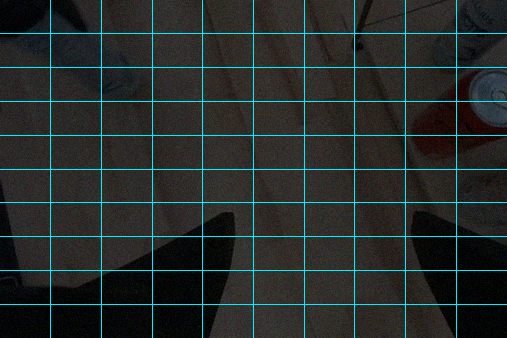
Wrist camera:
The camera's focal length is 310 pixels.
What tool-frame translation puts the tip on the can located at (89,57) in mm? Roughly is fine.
left 237 / up 56 / forward 254
